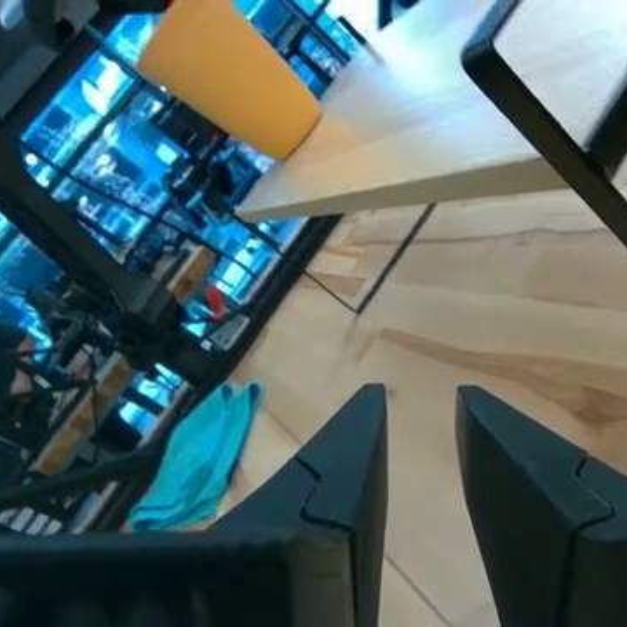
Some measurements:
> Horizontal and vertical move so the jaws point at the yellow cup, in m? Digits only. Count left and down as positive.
0.129, -0.082
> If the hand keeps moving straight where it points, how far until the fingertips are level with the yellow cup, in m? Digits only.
0.329
